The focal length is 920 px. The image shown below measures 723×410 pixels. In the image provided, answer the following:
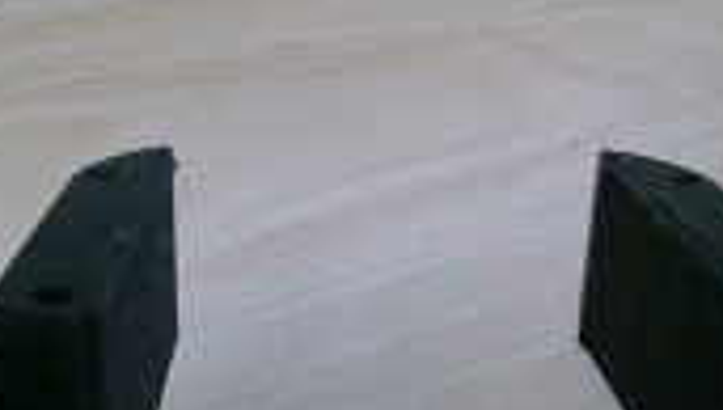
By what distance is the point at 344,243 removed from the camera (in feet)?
0.577

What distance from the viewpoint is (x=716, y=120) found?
0.654 ft

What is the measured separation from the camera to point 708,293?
0.085 m

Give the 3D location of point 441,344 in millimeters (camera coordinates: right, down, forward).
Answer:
(14, 25, 166)

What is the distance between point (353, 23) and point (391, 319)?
0.238 ft

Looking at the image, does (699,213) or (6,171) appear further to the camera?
(6,171)

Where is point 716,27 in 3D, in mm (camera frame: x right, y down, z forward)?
(81, -41, 214)

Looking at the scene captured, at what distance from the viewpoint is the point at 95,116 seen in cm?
18.7

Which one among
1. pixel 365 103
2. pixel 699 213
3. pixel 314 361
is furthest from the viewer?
pixel 365 103

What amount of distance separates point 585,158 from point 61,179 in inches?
4.17

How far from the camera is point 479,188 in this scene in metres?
0.185

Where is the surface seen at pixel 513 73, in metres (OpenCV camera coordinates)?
(0.033, -0.028, 0.202)

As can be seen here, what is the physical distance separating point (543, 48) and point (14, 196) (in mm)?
116

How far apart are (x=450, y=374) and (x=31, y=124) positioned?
97 millimetres

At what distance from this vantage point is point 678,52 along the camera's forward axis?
0.685 feet

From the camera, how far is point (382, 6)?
20.9cm

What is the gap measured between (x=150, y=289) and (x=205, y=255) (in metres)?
0.075

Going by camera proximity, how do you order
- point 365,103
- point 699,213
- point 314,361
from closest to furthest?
point 699,213 < point 314,361 < point 365,103

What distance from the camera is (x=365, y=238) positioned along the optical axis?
0.580 feet

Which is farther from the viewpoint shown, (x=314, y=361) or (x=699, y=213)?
(x=314, y=361)

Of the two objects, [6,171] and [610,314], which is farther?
[6,171]

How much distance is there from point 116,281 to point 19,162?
10.8cm

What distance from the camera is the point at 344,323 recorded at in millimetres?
167
